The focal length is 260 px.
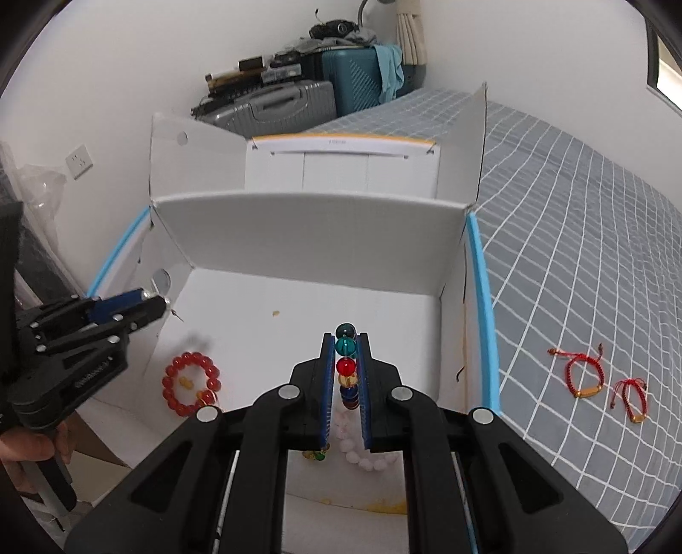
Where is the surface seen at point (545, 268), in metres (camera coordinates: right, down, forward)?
(0.289, -0.013, 0.304)

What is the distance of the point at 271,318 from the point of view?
0.273 meters

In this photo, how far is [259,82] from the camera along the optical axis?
26.09 inches

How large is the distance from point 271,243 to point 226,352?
126 millimetres

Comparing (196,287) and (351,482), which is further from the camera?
(196,287)

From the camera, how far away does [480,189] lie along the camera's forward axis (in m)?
0.449

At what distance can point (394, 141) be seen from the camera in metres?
0.389

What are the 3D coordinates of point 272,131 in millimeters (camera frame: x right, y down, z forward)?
(-228, -441, 682)

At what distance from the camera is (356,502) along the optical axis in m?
0.157

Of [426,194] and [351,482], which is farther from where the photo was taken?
[426,194]

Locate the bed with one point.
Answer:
[576, 264]

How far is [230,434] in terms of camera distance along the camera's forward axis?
0.064 m

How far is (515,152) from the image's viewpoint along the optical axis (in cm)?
58.1

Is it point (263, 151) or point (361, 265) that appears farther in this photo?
point (263, 151)

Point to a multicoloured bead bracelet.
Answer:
(346,362)

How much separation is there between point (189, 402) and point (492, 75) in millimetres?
1309

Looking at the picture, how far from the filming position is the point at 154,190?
0.237 metres

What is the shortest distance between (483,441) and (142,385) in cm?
34.0

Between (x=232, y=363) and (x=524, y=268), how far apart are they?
38.2 centimetres
